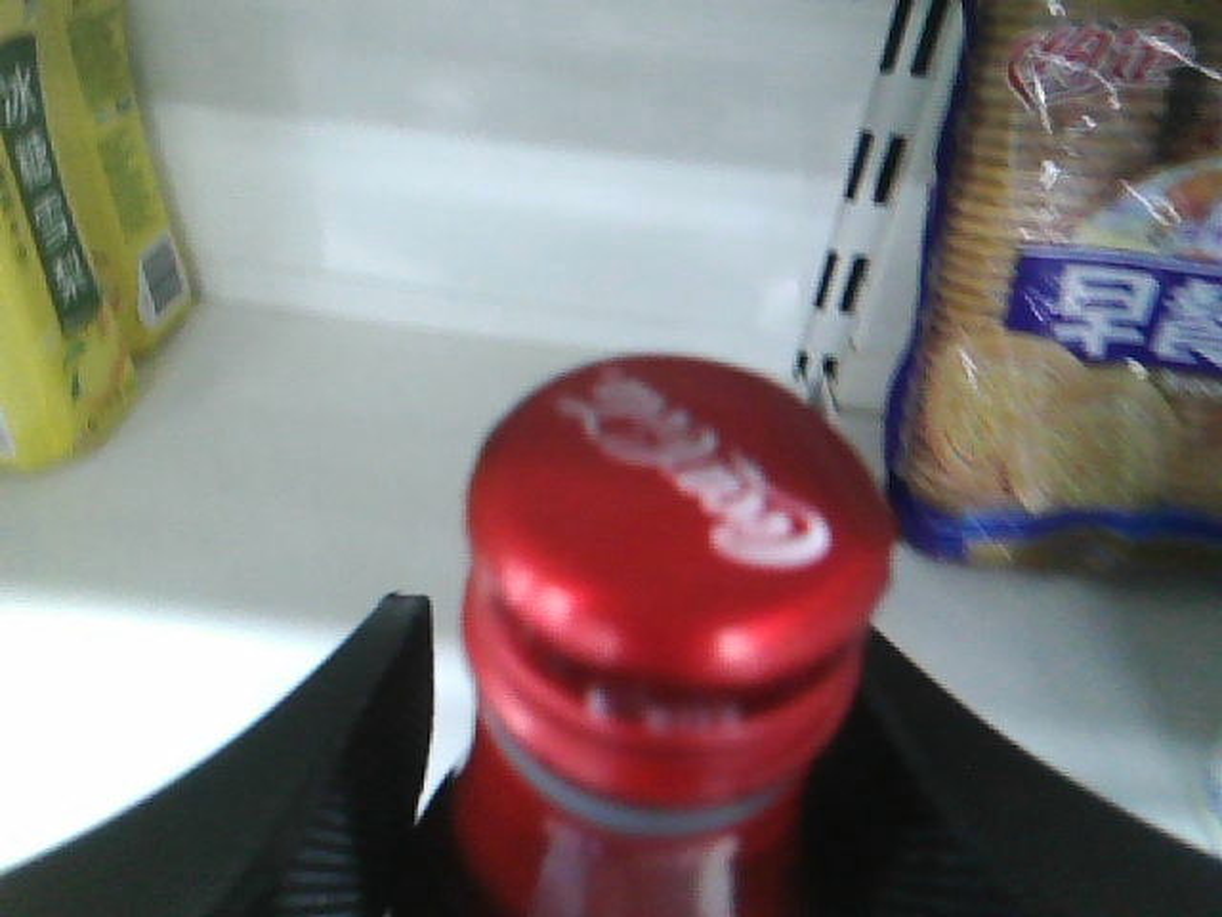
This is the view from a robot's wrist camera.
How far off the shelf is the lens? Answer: 22.9 centimeters.
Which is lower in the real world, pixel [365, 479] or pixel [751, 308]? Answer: Pixel [365, 479].
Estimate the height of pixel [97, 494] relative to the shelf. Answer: 0.0 centimeters.
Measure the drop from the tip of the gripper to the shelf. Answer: 13.3 centimeters.
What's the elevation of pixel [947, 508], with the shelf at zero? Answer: 2.8 centimeters.
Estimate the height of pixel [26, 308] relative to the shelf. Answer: 6.9 centimeters.
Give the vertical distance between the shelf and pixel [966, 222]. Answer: 11.6 centimeters.
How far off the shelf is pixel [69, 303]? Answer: 6.0 centimeters.
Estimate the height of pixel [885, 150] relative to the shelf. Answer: 10.6 centimeters.
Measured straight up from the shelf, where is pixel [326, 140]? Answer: 8.4 centimeters.
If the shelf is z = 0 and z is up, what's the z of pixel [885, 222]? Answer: 8.0 centimeters.
